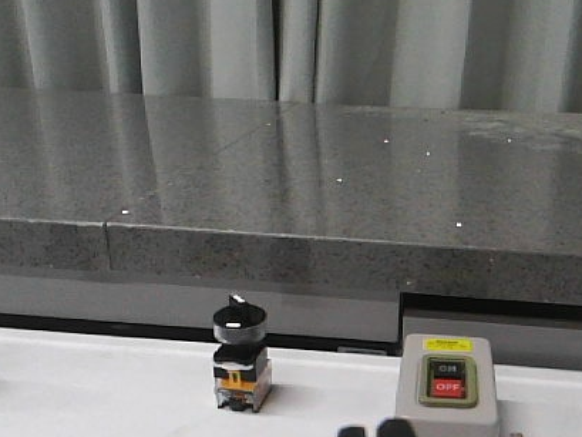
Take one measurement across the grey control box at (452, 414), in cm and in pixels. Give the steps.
True size: about 5.5 cm
Edge pixels: (396, 414), (497, 414)
Apparent size = 497 - 396 = 101 px
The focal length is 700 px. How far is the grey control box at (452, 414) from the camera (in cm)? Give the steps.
Distance from the camera = focal length * true size / apparent size = 700 * 5.5 / 101 = 38.1 cm
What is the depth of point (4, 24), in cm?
114.8
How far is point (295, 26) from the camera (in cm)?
103.5
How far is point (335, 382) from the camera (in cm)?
50.5
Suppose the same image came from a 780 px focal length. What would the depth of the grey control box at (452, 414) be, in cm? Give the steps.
Distance from the camera = focal length * true size / apparent size = 780 * 5.5 / 101 = 42.5 cm
